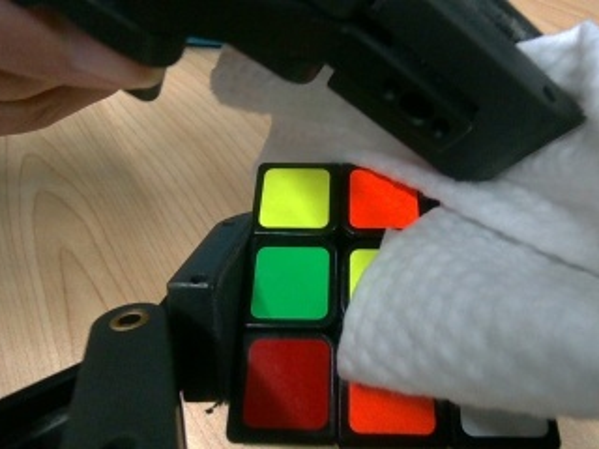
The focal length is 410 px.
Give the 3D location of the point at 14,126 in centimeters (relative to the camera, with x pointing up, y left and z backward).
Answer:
(2.2, 6.4, -9.8)

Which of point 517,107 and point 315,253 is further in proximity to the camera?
point 315,253

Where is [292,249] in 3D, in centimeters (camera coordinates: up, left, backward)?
(-0.6, 0.1, -8.9)

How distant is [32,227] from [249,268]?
0.156 metres

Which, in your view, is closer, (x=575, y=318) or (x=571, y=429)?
(x=575, y=318)

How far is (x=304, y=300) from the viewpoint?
0.084 m

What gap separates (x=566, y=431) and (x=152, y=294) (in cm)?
16.7

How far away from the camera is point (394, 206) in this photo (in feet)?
0.292

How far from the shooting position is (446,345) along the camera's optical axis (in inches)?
2.48

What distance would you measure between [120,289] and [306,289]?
121 millimetres

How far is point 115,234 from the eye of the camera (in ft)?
0.633

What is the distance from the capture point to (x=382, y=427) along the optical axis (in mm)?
72

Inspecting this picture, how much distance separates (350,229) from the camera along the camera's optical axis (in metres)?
0.089

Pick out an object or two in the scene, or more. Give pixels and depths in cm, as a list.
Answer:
- puzzle cube [291,281]: 8.6 cm
- white wipe [538,300]: 5.7 cm

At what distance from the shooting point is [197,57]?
0.263 meters

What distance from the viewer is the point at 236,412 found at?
78mm

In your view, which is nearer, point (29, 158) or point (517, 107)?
point (517, 107)

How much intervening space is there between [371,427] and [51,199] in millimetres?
194
